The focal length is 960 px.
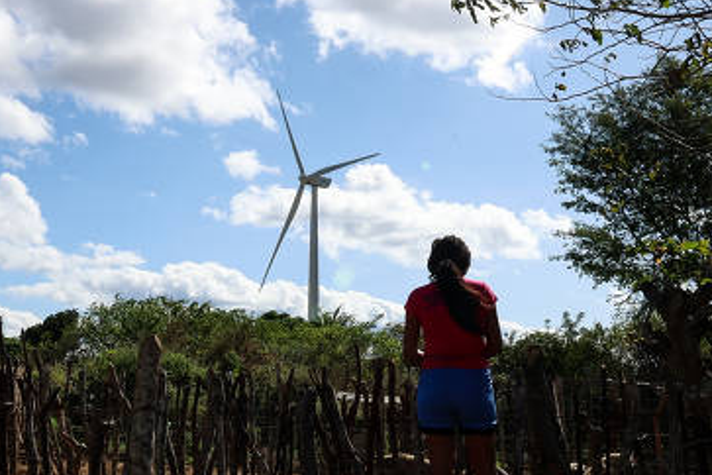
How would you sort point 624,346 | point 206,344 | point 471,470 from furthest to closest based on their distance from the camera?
point 206,344
point 624,346
point 471,470

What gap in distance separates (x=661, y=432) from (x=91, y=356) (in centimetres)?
1851

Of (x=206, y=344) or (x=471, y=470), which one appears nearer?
(x=471, y=470)

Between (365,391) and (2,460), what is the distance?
3.34m

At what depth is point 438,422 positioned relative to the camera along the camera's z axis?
5808mm

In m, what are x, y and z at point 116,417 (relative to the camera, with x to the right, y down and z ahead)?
(-2.28, 1.71, 8.94)

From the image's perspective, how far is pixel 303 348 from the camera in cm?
2442

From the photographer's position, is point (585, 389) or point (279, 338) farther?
point (279, 338)

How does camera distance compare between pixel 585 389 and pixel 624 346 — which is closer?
pixel 585 389

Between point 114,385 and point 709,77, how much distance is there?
572cm

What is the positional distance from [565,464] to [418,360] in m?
3.41

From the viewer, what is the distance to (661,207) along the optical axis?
51.6ft

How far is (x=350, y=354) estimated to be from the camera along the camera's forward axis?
24459 millimetres

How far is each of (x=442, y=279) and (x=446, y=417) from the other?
0.85 m

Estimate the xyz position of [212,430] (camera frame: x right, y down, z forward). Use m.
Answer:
(-1.24, 1.68, 8.15)

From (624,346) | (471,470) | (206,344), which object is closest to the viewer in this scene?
(471,470)

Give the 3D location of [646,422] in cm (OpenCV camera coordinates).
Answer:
(268, 171, 874)

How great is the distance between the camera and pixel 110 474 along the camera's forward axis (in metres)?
12.5

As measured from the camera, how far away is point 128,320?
85.1 feet

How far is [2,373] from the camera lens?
8.90 metres

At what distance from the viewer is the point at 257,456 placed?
26.4 feet

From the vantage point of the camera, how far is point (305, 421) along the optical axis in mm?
7541

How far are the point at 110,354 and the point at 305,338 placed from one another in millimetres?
6415
